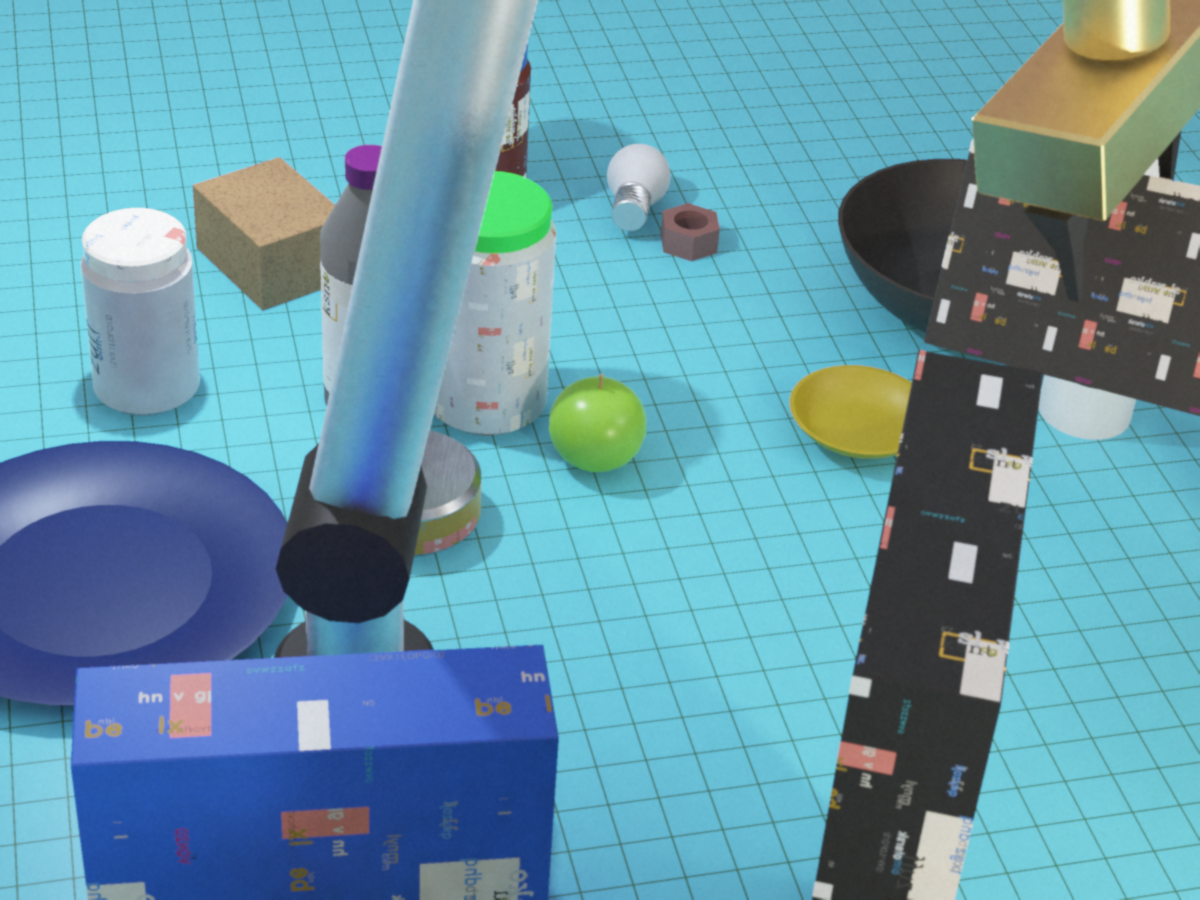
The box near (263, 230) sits 1.48 meters from the camera.
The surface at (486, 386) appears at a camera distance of 1.37 meters.
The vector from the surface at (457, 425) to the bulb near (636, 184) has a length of 0.28 meters.
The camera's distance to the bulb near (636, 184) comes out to 1.58 meters.
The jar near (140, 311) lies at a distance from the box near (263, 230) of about 0.15 meters.
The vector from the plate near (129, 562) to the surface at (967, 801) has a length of 0.64 meters.
